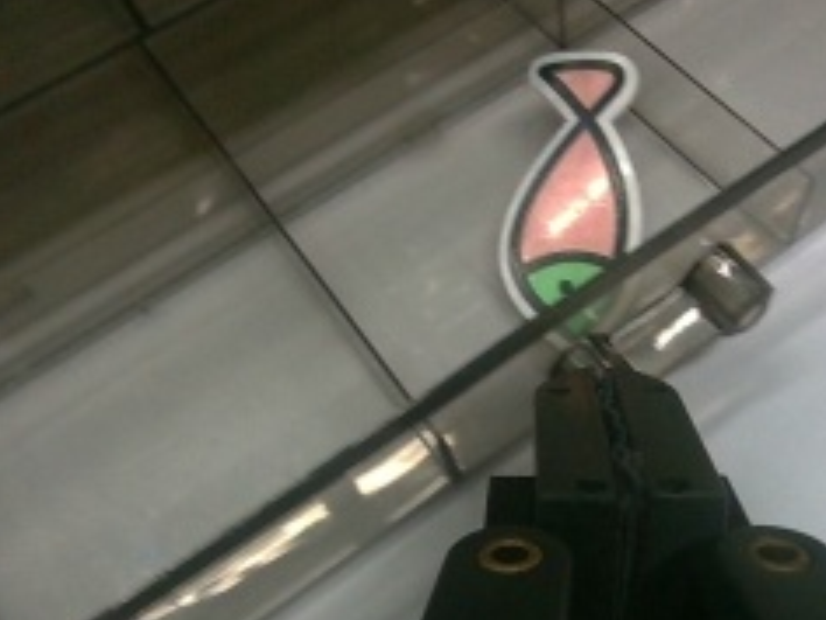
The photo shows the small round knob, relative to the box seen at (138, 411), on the right.
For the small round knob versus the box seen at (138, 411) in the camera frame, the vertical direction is up.
